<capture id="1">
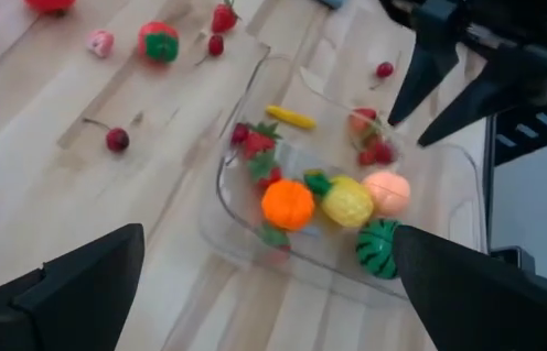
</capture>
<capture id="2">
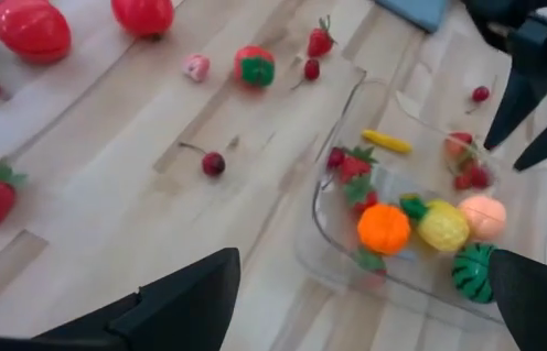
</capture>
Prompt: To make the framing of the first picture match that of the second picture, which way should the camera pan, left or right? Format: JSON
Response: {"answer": "left"}

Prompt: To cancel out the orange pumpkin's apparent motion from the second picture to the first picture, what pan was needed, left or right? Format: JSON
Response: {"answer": "left"}

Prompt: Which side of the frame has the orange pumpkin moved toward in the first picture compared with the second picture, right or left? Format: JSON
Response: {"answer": "left"}

